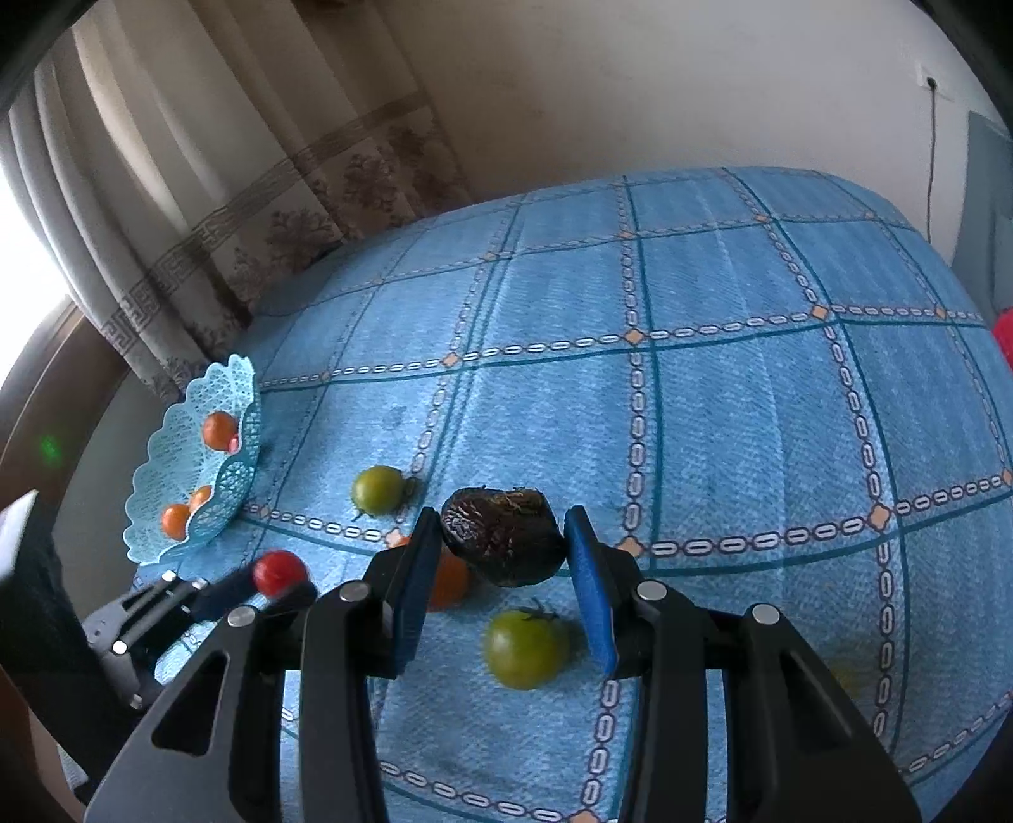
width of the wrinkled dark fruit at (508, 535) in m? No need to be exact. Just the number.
0.03
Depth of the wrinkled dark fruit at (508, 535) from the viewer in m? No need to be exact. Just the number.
0.10
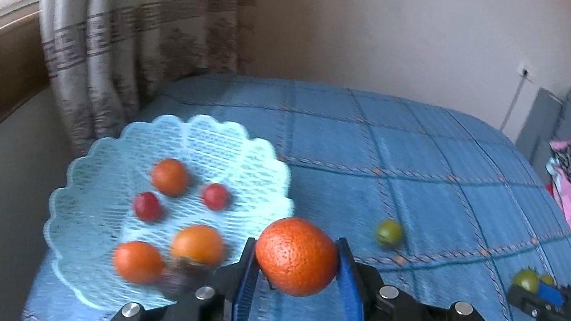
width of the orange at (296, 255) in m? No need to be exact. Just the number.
0.04
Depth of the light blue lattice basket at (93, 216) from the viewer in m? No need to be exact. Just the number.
0.18
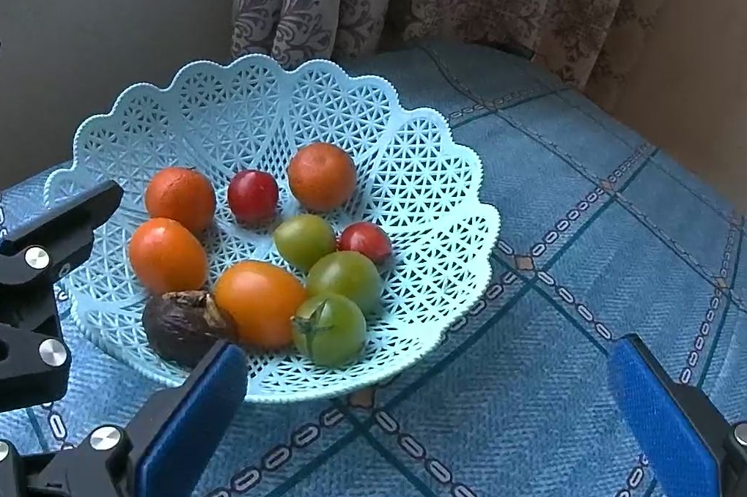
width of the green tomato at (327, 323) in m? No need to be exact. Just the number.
0.03
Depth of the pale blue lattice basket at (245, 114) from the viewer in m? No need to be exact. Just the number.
0.27
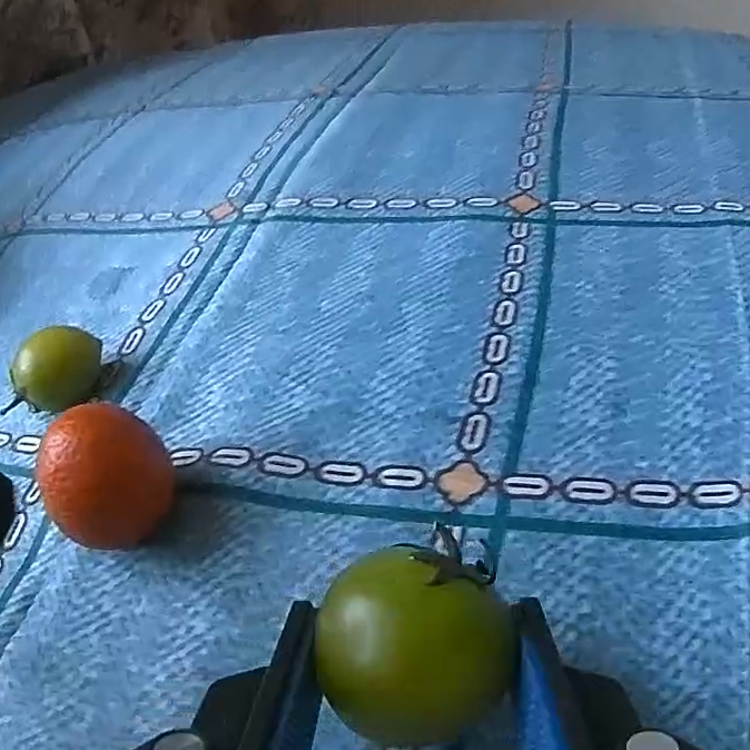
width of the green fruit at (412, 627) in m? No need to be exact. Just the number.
0.03
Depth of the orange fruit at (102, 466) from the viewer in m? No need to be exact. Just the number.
0.15
